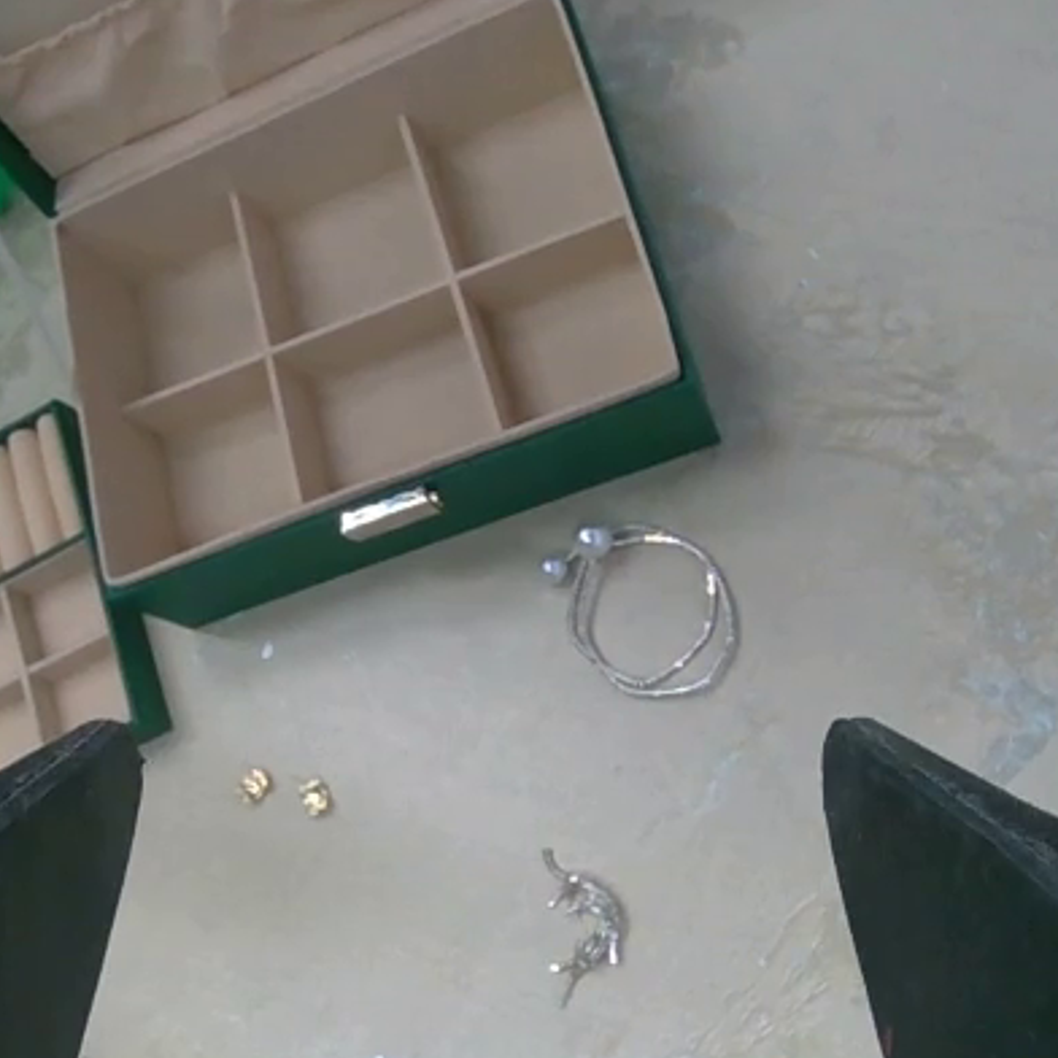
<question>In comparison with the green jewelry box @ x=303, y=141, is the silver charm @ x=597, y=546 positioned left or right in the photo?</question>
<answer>Right.</answer>
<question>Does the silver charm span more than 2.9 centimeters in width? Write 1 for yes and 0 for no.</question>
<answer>1</answer>
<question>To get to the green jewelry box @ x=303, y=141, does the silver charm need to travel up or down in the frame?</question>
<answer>Up.</answer>
